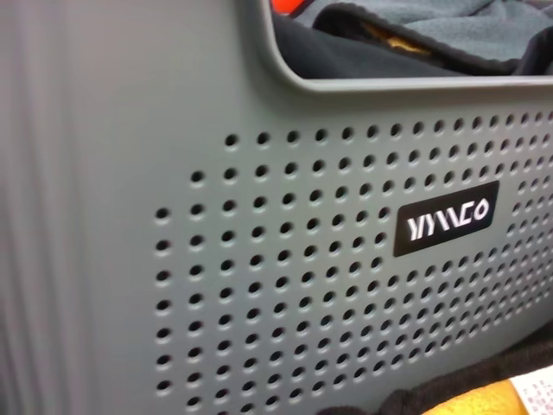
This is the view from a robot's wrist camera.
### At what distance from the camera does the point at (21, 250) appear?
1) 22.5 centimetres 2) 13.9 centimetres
2

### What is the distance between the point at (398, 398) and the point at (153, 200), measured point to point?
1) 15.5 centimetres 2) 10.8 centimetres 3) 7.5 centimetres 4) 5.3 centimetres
1

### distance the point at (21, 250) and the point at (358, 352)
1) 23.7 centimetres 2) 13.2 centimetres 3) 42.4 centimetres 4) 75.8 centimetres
2

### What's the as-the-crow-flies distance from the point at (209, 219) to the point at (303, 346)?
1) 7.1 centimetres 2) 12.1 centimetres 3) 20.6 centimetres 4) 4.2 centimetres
1

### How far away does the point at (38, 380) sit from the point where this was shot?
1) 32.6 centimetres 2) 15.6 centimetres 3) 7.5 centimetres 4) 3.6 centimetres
2

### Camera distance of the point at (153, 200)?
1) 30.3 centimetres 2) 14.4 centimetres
2

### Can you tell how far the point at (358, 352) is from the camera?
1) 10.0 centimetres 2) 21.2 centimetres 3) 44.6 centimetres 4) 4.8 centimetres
2

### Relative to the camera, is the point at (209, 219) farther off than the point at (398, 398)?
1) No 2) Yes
1

